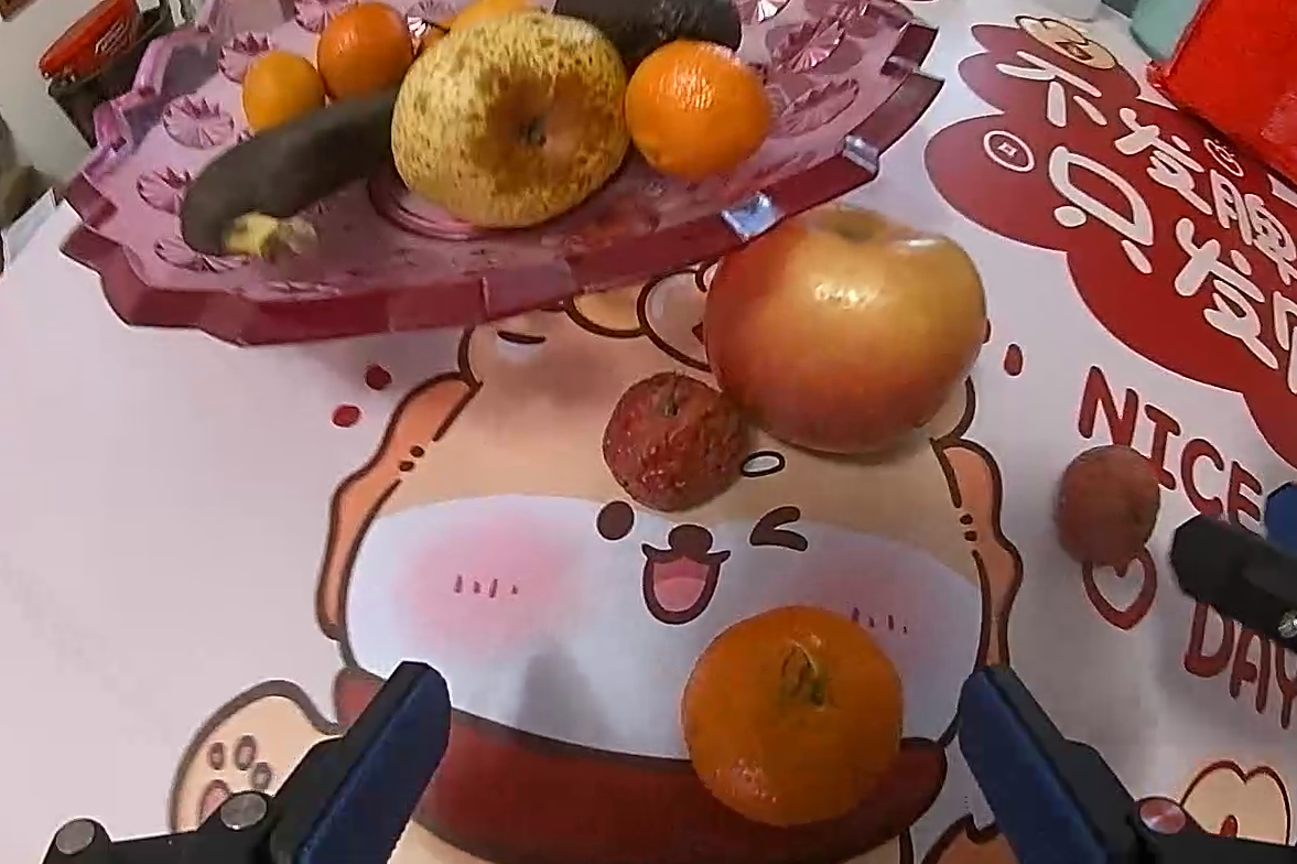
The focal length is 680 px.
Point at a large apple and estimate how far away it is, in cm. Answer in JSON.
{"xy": [843, 324], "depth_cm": 13.3}
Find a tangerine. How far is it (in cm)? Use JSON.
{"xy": [795, 697], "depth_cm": 11.9}
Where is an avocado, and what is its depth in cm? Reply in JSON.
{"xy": [647, 0], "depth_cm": 16.9}
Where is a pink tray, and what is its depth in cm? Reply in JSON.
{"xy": [838, 51], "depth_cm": 18.3}
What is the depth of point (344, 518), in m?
0.160
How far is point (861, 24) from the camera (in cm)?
17.8
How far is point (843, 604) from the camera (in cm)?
16.2
